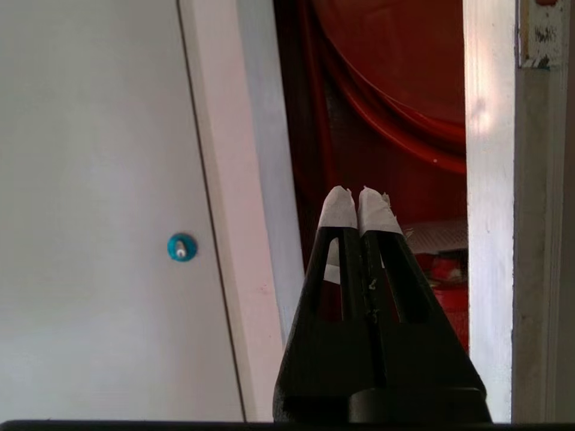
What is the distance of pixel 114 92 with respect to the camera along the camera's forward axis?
0.617 meters

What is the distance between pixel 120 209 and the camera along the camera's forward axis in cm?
65.0

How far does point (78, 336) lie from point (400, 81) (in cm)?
66.3

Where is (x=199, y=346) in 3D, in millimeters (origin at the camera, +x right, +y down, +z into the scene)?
(-155, 232, 699)

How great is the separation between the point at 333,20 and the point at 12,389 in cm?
79.9

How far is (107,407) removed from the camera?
0.722 meters

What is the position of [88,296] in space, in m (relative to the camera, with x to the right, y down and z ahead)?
(-0.334, 0.136, 0.680)

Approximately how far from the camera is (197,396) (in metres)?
0.714

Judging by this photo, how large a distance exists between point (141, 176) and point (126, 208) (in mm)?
58

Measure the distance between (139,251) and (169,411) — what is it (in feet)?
1.010

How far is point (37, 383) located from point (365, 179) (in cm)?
67.0

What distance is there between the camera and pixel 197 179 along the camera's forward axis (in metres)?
0.640

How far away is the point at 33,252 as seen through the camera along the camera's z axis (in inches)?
26.17

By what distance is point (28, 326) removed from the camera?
27.19 inches

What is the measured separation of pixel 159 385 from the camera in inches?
28.09

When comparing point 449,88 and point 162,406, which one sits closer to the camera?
point 449,88

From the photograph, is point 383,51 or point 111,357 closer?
point 383,51

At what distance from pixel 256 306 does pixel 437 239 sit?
0.315m

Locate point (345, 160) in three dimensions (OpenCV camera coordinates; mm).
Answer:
(85, -81, 557)

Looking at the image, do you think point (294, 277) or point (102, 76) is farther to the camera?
point (102, 76)

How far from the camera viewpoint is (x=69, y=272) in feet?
2.203
